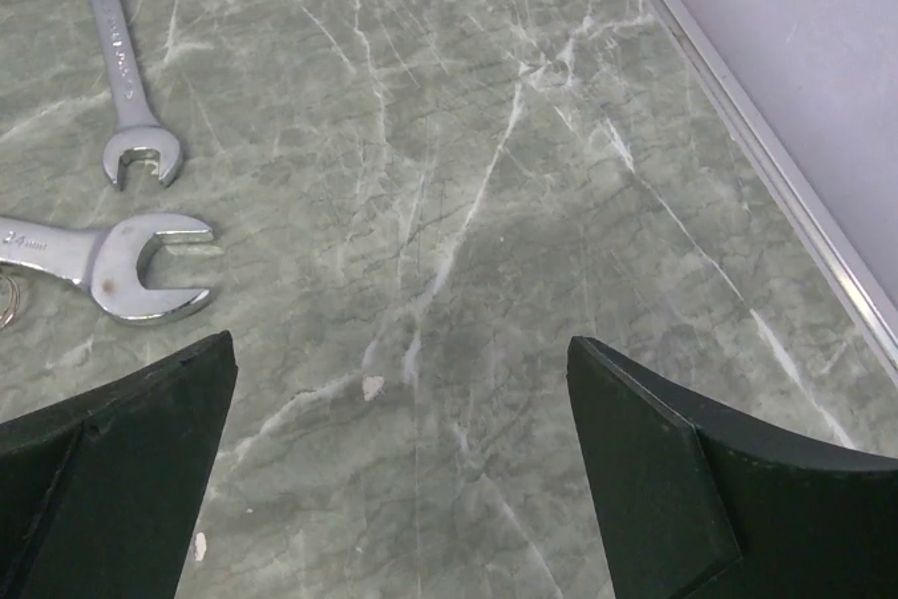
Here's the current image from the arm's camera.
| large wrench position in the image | (x=51, y=247) |
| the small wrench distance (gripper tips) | 21.3cm |
